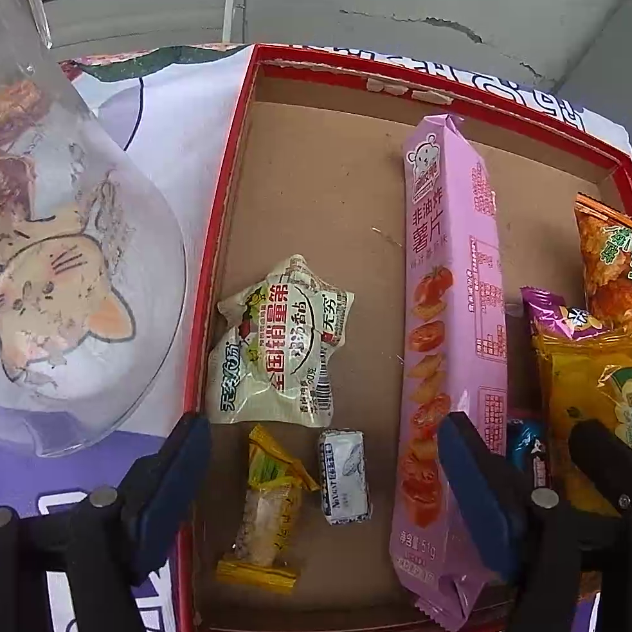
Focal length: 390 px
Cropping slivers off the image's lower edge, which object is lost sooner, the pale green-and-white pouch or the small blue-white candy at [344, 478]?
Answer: the small blue-white candy
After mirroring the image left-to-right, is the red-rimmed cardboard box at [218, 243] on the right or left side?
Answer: right
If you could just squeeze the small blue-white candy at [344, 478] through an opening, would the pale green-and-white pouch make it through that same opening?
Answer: no
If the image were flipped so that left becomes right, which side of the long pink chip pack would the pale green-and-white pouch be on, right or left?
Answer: right
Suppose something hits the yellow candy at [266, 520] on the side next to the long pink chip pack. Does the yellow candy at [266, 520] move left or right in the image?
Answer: left
